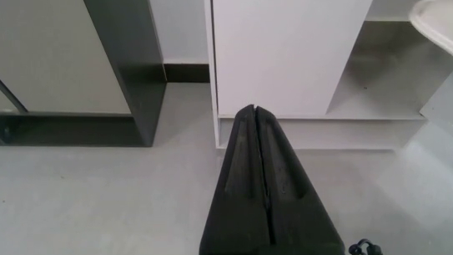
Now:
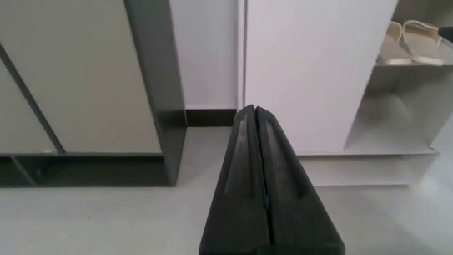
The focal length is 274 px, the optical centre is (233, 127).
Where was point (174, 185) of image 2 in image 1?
[151, 145]
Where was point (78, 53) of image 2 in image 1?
[15, 1]
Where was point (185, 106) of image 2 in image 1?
[163, 60]
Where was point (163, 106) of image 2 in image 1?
[131, 63]
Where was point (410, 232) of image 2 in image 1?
[387, 198]
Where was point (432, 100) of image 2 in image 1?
[428, 62]
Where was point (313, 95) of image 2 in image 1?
[293, 55]
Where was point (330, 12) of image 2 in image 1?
out of view
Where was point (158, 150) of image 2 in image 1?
[128, 111]
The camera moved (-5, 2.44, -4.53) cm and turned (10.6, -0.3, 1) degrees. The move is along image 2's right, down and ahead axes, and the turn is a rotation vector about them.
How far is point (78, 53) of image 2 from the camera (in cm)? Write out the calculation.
Match in image 1: (15, 1)
Lens distortion: small
Corrected for the turn = (15, 1) rotated by (-10.6, 0.3, -1) degrees = (29, 62)
Parallax in x = 29 - 78 = -49 px
Pixels from centre = 29 - 233 = -204 px
Depth = (focal length * move right - pixels from centre * move ahead) / parallax = (274 * (-5) - (-204) * (-4.53)) / (-49) = (-1370 - 924.12) / (-49) = -2294.12 / (-49) = 46.8 cm
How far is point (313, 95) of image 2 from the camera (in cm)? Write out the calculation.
Match in image 1: (293, 55)
Lens distortion: small
Corrected for the turn = (293, 55) rotated by (-10.6, 0.3, -1) degrees = (292, 106)
Parallax in x = 292 - 313 = -21 px
Pixels from centre = 292 - 233 = 59 px
Depth = (focal length * move right - pixels from centre * move ahead) / parallax = (274 * (-5) - 59 * (-4.53)) / (-21) = (-1370 - (-267.27)) / (-21) = -1102.73 / (-21) = 52.5 cm
